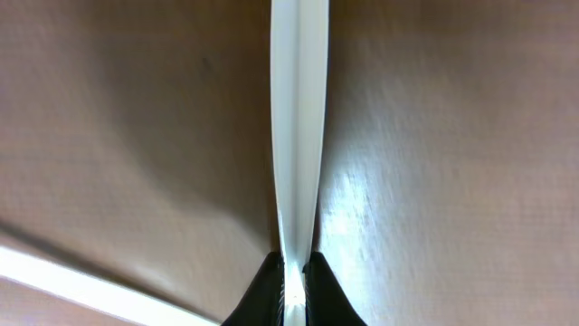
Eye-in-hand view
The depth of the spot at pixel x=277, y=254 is 0.090 m.
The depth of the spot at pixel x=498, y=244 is 0.099 m.
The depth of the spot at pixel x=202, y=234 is 0.096 m.
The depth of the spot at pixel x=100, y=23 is 0.060 m.
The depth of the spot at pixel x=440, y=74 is 0.066 m.
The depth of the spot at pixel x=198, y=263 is 0.104 m.
